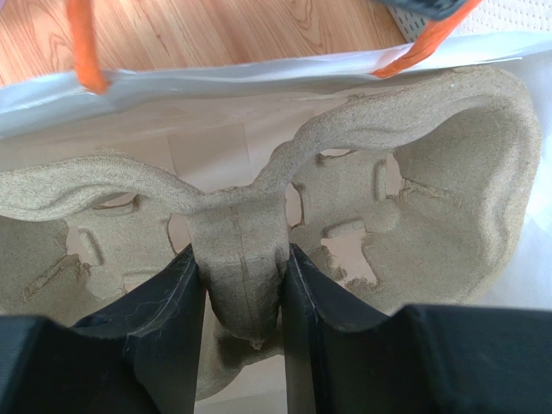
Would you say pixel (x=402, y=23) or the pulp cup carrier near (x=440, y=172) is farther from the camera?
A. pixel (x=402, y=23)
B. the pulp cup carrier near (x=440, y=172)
A
